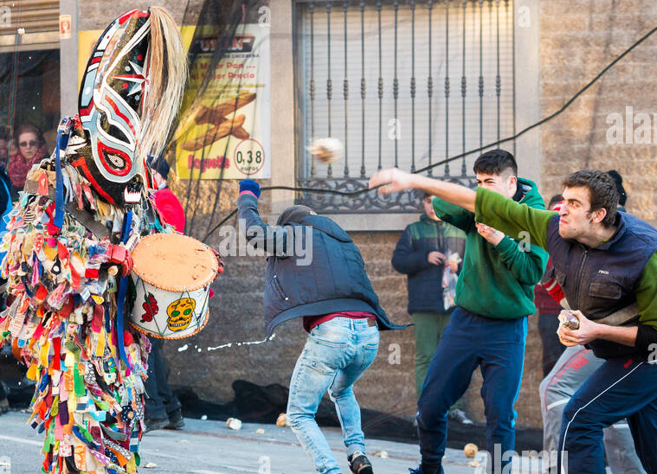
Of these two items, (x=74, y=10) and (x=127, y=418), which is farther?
(x=74, y=10)

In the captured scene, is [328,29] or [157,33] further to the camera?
[328,29]

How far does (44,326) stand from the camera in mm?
5668

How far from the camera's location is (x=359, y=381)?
37.0 ft

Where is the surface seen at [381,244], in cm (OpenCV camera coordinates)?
(44, 6, 1137)

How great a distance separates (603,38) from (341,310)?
4942 millimetres

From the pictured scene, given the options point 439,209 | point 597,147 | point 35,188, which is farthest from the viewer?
point 597,147

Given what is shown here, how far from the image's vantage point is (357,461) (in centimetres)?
731

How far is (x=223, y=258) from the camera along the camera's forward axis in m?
11.4

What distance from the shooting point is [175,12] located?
1164 cm

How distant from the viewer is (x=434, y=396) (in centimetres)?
733

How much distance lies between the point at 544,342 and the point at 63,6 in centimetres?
522

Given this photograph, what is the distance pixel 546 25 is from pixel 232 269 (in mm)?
3267

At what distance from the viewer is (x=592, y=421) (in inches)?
237

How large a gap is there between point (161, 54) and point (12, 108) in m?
6.39

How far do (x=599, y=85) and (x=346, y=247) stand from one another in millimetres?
4535

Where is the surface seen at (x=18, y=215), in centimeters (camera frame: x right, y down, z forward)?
(-129, -9, 565)

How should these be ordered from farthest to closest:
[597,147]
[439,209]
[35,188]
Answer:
[597,147]
[439,209]
[35,188]

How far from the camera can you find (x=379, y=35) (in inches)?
457

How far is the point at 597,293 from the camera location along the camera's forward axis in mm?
5863

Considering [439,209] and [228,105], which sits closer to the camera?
[439,209]

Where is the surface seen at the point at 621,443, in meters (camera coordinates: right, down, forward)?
(1.77, 1.25, 8.29)

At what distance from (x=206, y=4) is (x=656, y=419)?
631 cm
